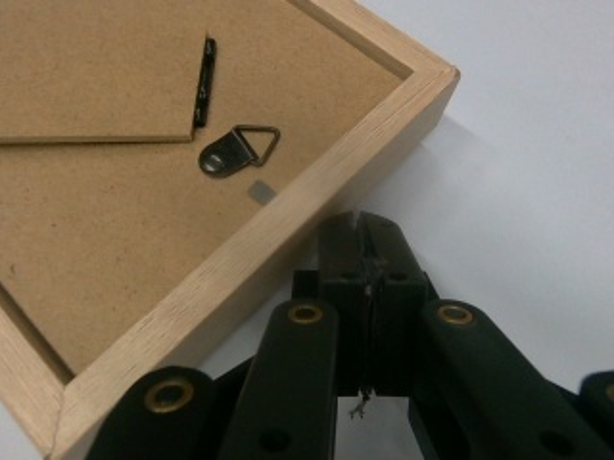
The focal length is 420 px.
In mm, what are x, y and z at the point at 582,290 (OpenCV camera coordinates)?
(77, 17, 114)

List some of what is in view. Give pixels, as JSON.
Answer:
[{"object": "small metal hanger", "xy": [238, 150]}]

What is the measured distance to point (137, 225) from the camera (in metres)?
0.12

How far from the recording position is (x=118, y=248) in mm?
115

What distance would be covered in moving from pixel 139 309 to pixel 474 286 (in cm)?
8.7

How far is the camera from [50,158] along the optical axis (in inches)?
4.95

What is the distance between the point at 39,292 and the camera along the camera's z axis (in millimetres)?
110

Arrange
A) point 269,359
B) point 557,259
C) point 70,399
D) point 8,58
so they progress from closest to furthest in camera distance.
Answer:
point 269,359 < point 70,399 < point 557,259 < point 8,58

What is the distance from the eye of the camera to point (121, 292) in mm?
108

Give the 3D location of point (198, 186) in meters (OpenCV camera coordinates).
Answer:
(-0.032, -0.013, 0.122)

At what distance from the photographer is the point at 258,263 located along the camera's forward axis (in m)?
0.09

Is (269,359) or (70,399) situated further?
(70,399)

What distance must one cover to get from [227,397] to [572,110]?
14.4 centimetres

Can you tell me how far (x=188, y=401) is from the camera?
0.06m

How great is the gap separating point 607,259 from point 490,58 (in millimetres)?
79

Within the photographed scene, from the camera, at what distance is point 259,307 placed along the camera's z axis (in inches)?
4.12

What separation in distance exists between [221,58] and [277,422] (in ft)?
0.41
